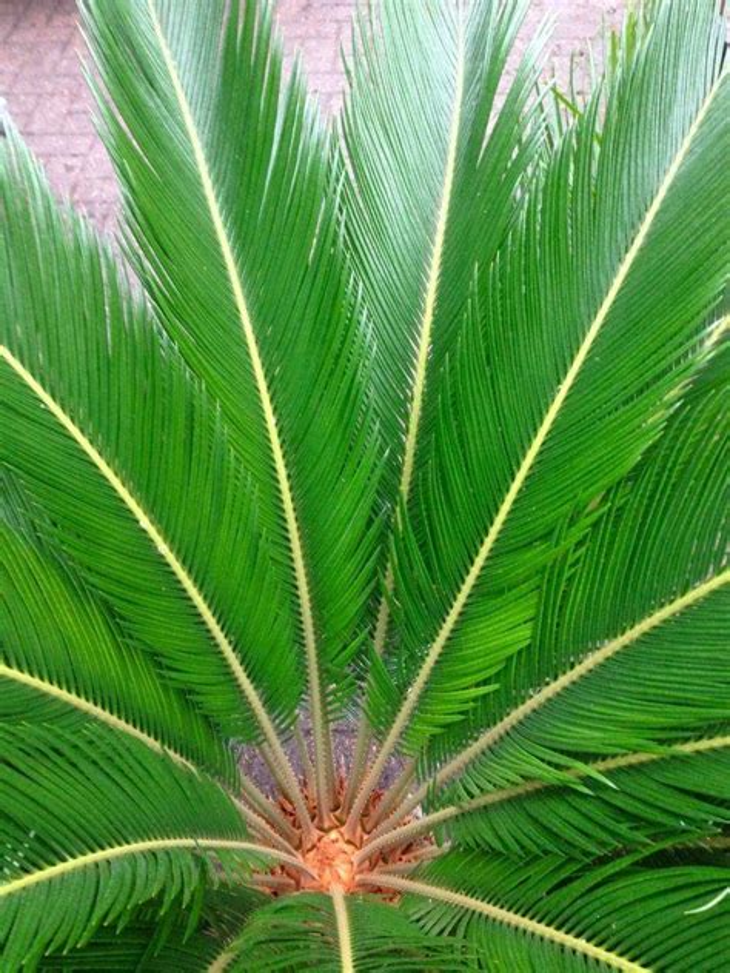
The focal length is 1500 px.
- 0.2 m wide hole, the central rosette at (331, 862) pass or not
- Yep
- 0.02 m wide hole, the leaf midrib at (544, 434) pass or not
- Yep
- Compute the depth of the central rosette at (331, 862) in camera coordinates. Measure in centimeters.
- 159.6 cm
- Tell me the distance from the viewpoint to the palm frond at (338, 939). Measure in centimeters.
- 129.9 cm
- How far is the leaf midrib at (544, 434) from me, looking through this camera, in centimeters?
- 140.5 cm
